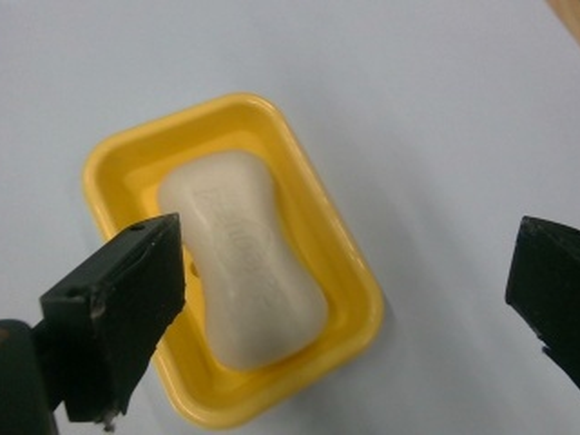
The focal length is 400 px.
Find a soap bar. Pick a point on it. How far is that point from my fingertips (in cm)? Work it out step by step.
Where the fingertips would meet: at (336, 240), depth ≈ 11.2 cm
Soap bar: at (265, 299), depth ≈ 15.4 cm
Ahead = object depth − fingertip depth = 15.4 − 11.2 = 4.2 cm
Right of the fingertips ≈ -2.4 cm
Down from the fingertips ≈ 2.6 cm
Straight-line distance = √(ahead² + right² + down²) = √(4.2² + (-2.4)² + 2.6²) = 5.5 cm
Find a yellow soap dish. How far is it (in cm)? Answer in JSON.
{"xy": [220, 396], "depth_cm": 15.3}
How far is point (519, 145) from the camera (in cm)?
25.0
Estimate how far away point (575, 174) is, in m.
0.25
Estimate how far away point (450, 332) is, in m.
0.21
